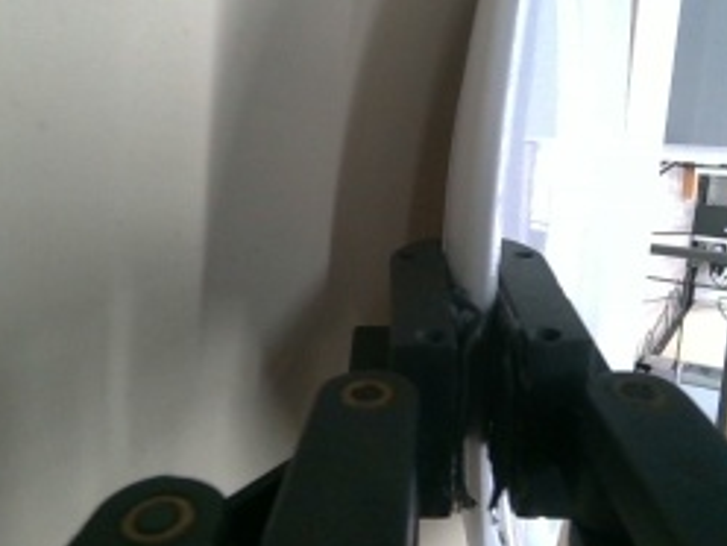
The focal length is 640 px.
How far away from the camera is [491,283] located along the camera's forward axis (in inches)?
3.85

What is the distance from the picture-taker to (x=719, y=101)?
1.408 meters

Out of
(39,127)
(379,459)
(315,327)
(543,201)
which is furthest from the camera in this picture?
(543,201)

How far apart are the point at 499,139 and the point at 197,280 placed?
0.056 meters

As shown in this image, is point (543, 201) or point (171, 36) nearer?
point (171, 36)

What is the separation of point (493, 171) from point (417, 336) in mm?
33

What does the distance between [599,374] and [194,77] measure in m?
0.075

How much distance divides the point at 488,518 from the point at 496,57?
0.238 ft

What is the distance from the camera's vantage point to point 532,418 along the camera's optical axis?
0.077m

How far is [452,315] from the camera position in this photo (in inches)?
3.47

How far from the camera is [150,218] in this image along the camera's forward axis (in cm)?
10.0

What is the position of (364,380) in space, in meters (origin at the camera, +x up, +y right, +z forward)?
(-0.012, 0.000, 0.074)

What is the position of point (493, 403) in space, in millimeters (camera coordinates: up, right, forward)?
(-18, 18, 88)

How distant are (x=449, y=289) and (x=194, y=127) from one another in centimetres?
4.8

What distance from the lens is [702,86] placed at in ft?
4.653

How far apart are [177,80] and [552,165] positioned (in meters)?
0.176

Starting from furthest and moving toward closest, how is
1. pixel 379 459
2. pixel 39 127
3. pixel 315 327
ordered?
pixel 315 327 > pixel 39 127 > pixel 379 459

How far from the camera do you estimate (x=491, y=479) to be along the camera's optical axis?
93 mm

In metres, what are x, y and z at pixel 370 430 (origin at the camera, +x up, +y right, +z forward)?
(-0.016, 0.001, 0.064)

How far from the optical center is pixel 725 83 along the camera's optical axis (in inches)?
54.70

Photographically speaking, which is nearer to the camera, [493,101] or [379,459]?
[379,459]

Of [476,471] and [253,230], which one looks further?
[253,230]

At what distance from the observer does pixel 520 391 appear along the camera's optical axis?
78mm
